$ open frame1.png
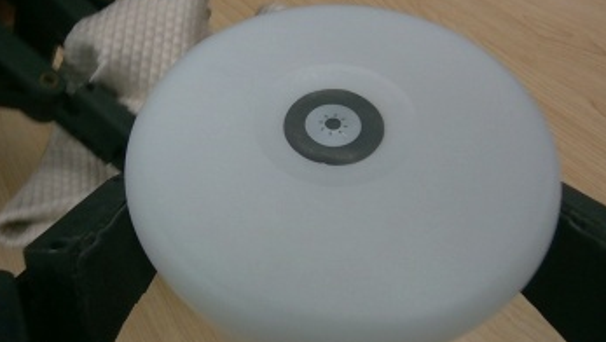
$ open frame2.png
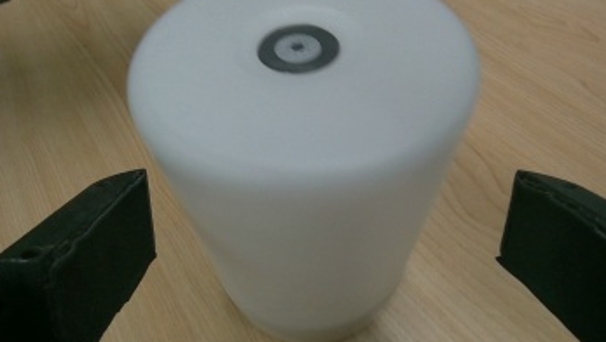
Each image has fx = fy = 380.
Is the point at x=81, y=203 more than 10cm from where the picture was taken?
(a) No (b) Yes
a
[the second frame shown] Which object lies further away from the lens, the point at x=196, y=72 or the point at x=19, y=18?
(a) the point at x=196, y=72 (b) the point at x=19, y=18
b
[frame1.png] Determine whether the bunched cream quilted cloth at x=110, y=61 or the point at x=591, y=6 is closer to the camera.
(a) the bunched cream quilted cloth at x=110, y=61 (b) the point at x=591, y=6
a
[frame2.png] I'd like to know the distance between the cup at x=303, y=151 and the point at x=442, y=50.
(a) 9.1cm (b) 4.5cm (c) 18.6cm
b
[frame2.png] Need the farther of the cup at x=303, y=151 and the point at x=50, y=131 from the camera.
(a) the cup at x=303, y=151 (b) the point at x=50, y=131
b
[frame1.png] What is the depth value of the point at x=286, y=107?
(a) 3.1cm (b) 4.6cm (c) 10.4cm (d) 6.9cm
d
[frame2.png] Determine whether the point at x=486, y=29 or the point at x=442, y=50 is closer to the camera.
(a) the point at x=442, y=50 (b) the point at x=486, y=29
a
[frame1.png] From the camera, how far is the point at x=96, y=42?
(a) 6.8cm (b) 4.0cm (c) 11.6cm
c
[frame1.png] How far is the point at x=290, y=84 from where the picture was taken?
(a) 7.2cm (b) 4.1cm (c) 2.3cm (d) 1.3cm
a
